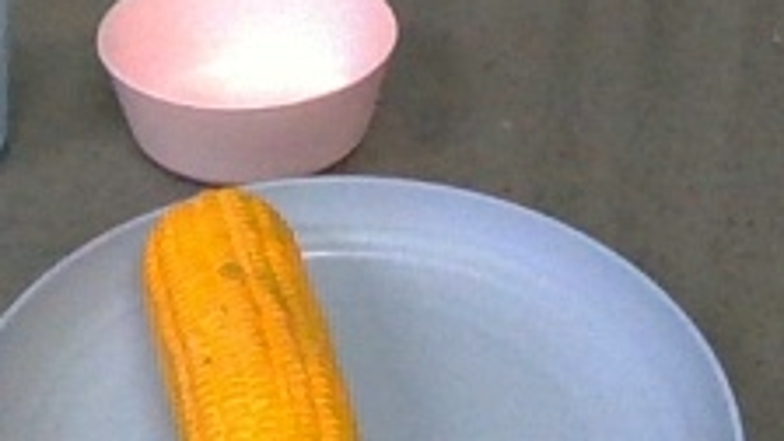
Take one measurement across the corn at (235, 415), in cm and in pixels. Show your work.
Real size ~ 4.5 cm
Edge pixels: (179, 432), (340, 385)
Apparent size = sqrt((340 - 179)**2 + (432 - 385)**2) = 168 px
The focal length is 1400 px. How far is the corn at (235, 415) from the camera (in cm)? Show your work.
Distance from the camera = focal length * real size / apparent size = 1400 * 4.5 / 168 = 37.5 cm
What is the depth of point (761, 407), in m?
0.434
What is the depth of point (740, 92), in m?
0.596
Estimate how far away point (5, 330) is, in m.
0.422
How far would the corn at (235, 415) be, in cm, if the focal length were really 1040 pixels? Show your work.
Distance from the camera = focal length * real size / apparent size = 1040 * 4.5 / 168 = 27.9 cm
